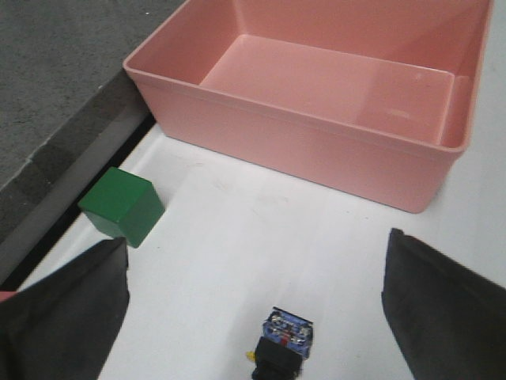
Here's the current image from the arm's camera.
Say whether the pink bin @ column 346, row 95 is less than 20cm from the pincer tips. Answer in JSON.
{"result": false}
